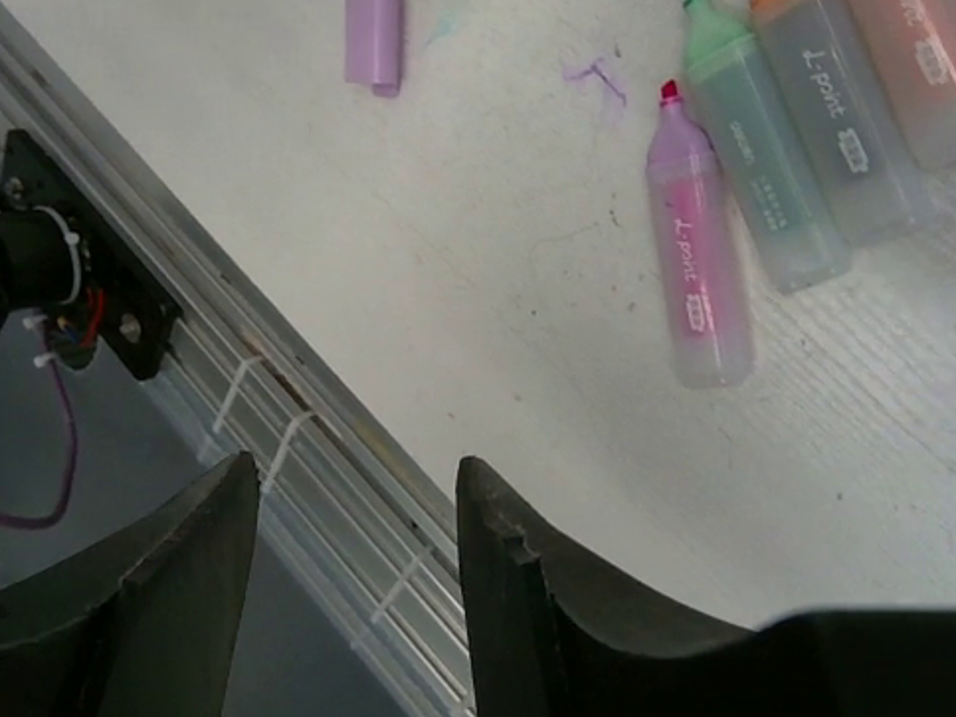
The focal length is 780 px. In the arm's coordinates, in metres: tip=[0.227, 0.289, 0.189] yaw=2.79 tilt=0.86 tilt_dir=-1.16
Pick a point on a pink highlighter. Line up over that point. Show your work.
Pink highlighter: at (707, 304)
Spot straight below the gripper: (667, 325)
Error right in the picture ≈ 0.014 m
Error up in the picture ≈ 0.011 m
Picture right, in the arm's axes = (cos(yaw), sin(yaw)) = (cos(2.79), sin(2.79)) = (-0.939, 0.344)
Picture up, in the arm's axes = (-sin(yaw), cos(yaw)) = (-0.344, -0.939)
Move = error right × picture right + error up × picture up = 0.014 × (-0.939, 0.344) + 0.011 × (-0.344, -0.939) = (-0.017, -0.006) m
Target = tip + move = (0.227, 0.289) + (-0.017, -0.006) = (0.210, 0.283) m
Length of the move = √((-0.017)² + (-0.006)²) = 0.018 m
Lined up before moving (within 0.02 m)? 0.018 < 0.02, so yes
